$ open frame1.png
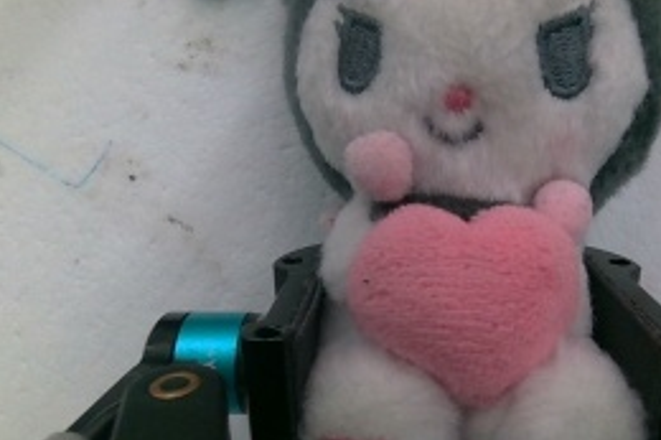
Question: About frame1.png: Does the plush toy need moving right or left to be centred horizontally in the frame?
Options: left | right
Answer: left

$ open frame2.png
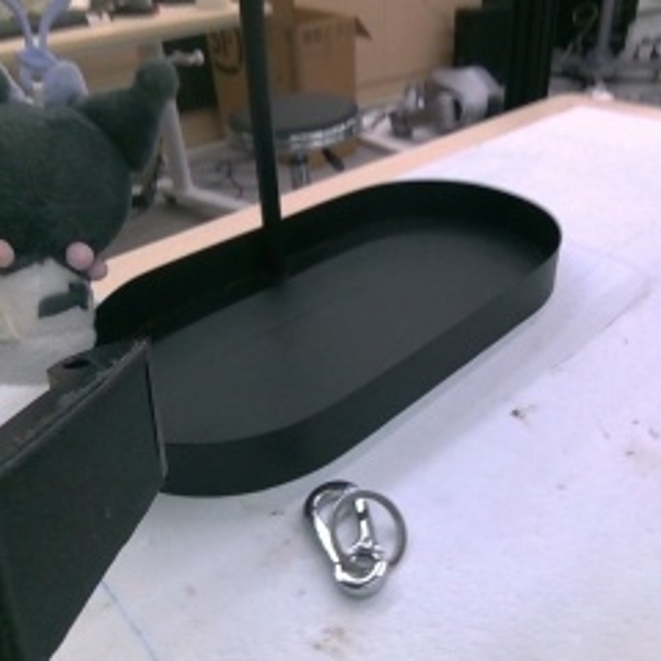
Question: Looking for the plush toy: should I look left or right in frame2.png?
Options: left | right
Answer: left

